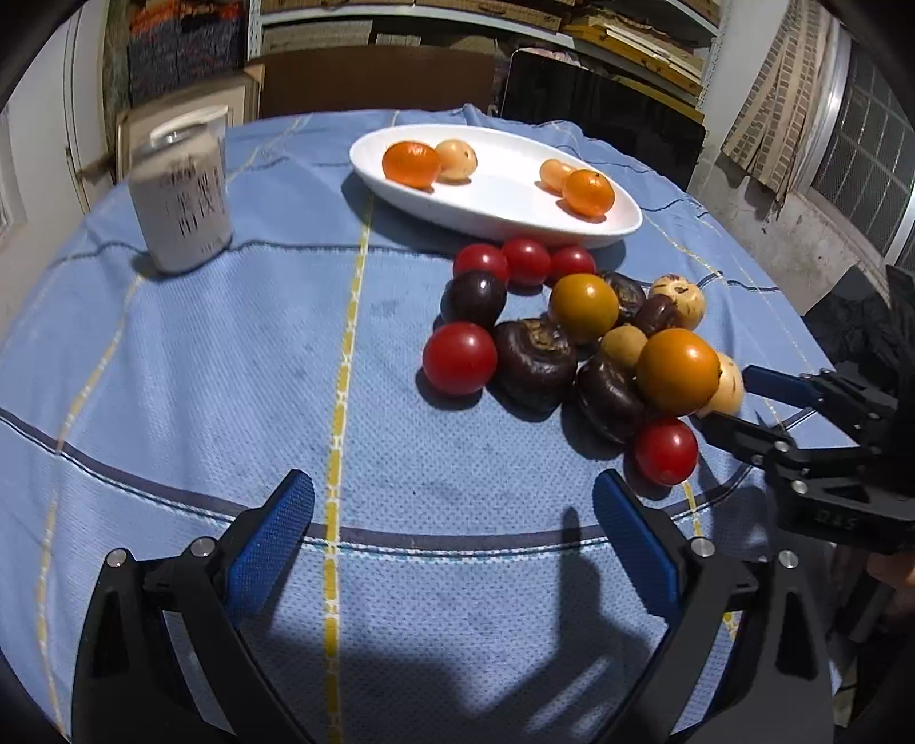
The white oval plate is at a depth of 10 inches.
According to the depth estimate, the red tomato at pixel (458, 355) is 5 inches from the camera.
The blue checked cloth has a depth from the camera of 5 inches.
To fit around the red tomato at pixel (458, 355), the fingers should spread 1 inch.
